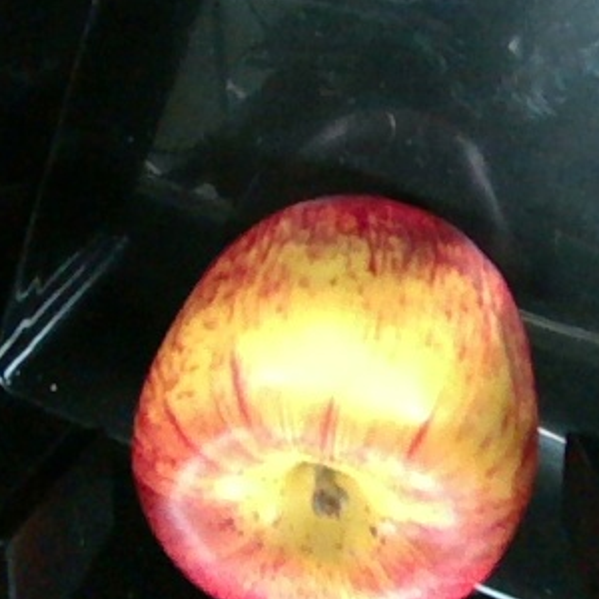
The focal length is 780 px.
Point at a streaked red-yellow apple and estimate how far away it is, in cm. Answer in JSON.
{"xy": [336, 416], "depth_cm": 11.1}
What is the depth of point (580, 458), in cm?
14.2
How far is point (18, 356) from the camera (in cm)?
20.1
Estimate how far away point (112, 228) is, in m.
0.184
